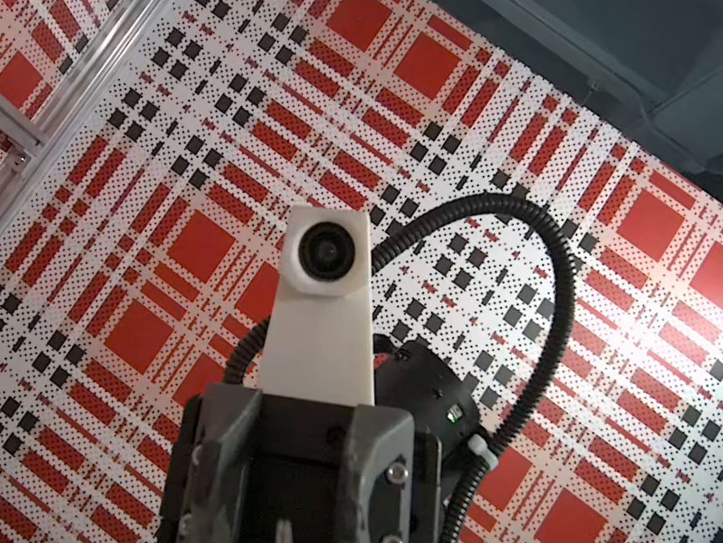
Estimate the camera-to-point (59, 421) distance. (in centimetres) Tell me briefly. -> Looking through the camera, point (59, 421) is about 68.6 cm away.
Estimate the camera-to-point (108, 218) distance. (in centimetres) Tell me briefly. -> Looking through the camera, point (108, 218) is about 72.7 cm away.
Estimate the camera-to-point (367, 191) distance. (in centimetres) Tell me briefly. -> Looking through the camera, point (367, 191) is about 77.7 cm away.
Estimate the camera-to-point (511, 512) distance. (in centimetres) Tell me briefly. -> Looking through the camera, point (511, 512) is about 74.9 cm away.
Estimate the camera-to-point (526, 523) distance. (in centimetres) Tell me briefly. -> Looking through the camera, point (526, 523) is about 75.0 cm away.
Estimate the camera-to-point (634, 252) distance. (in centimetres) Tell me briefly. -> Looking through the camera, point (634, 252) is about 81.4 cm away.
